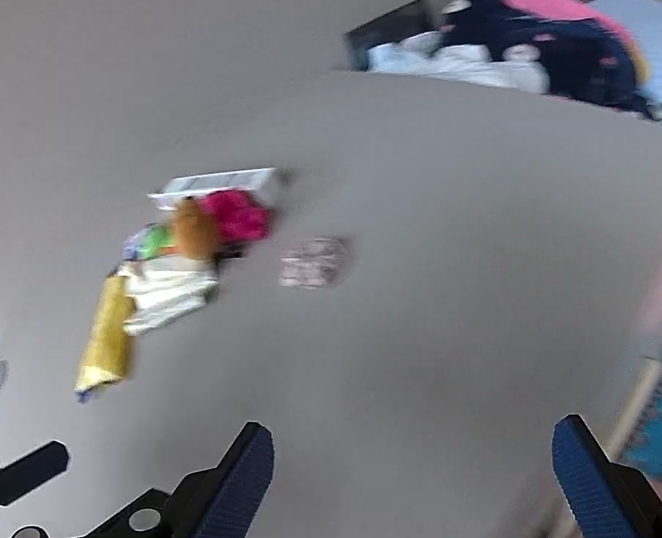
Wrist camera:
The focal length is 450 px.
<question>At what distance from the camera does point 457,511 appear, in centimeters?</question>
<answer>Approximately 17.0 cm.</answer>
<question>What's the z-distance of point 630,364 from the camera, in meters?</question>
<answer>Somewhere near 0.184 m.</answer>
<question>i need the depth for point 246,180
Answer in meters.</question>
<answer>It's roughly 0.384 m from the lens.</answer>
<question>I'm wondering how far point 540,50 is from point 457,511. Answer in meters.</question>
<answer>I get 0.570 m.</answer>
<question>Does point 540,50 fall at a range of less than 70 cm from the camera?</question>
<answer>yep</answer>
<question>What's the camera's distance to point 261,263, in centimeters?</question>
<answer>Roughly 33.9 cm.</answer>
